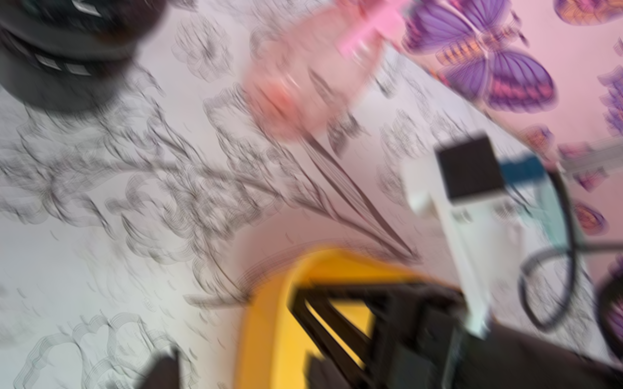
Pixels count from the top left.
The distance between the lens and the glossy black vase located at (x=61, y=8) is 129 mm.
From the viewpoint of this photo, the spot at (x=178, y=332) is 214 mm away.
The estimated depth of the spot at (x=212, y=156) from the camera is 266 mm.
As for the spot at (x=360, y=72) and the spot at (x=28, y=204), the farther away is the spot at (x=360, y=72).
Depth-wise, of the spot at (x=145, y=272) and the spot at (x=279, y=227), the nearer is the spot at (x=145, y=272).
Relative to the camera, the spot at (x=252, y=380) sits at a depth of 207 mm.
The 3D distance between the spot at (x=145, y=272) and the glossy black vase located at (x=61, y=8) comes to 151 mm.
